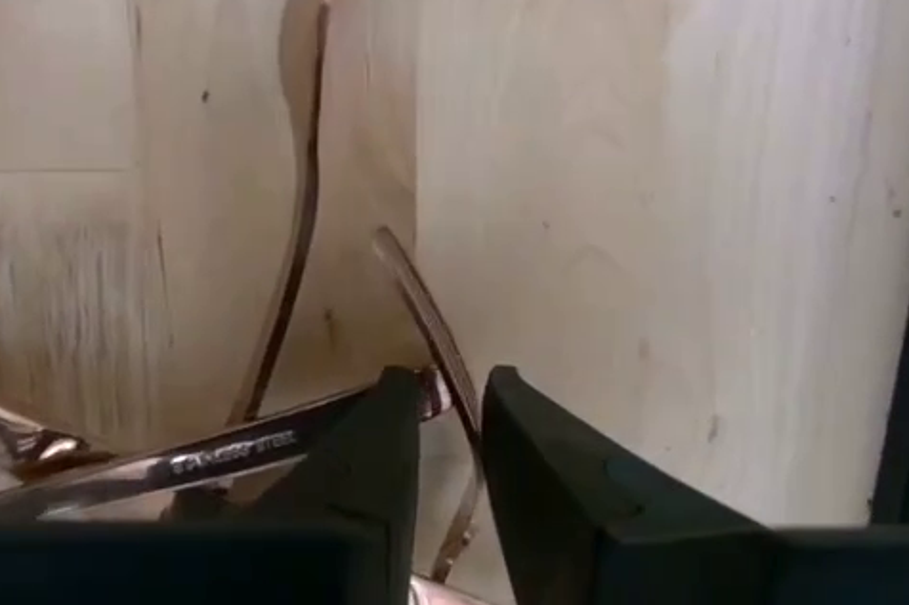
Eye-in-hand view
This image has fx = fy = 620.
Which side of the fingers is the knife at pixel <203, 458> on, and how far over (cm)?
Left by 4.2 centimetres

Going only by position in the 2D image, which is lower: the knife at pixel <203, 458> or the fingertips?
The knife at pixel <203, 458>

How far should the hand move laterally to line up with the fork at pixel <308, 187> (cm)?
Left by 2.4 centimetres

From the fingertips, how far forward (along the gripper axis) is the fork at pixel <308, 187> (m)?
~0.013 metres

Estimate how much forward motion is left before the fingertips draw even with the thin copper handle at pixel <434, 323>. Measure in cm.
~1.1 centimetres

